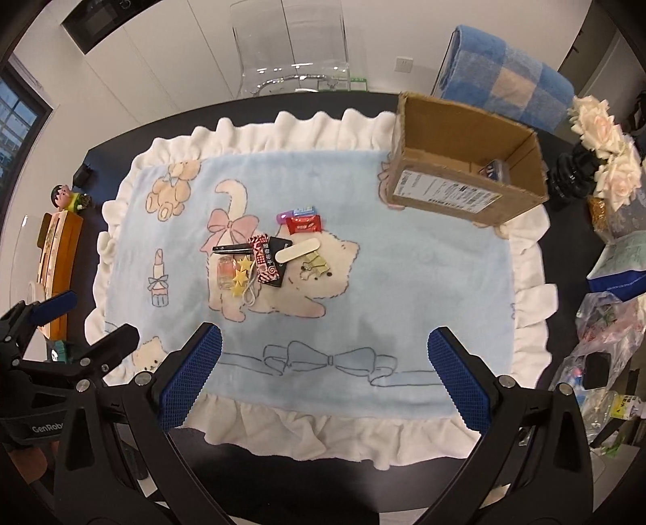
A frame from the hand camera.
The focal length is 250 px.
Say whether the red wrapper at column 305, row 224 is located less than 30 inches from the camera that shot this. Yes
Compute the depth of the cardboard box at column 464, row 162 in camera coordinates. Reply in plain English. Estimated at 13.8 inches.
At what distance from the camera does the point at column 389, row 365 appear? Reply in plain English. The point at column 389, row 365 sits about 12.0 inches away.
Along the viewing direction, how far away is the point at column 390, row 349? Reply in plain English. The camera is 12.2 inches from the point at column 390, row 349.
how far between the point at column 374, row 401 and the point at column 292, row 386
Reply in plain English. Best guess: 4.5 inches.
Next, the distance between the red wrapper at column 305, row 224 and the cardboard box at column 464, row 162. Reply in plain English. I'd say 11.3 inches.
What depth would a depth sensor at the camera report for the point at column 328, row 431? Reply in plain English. 11.1 inches from the camera.
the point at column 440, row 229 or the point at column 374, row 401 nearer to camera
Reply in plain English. The point at column 374, row 401 sits closer.
